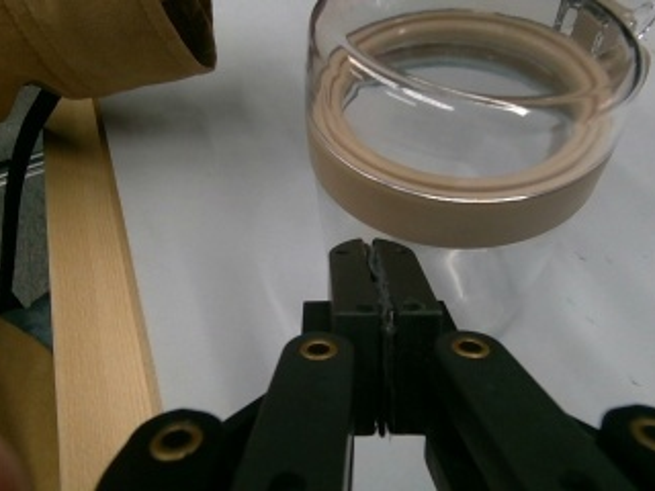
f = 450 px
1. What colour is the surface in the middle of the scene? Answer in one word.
White
2. What depth does the camera see pixel (396, 314) at, in millimeters? Just the number.
76
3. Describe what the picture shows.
A black gripper with closed jaws points towards a clear round container with a beige band around its base, on a white surface with a wooden edge, with a brown object at the upper left.
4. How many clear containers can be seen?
Just one
5. How much distance separates the camera from the spot at (52, 48), in millimeters? Just the number.
195
6. In this picture, how far from the camera is pixel (371, 269), in millimeters? Just the number.
96
7. Please report the distance between the lens and pixel (234, 148). In millimeters, please. Just the number.
242
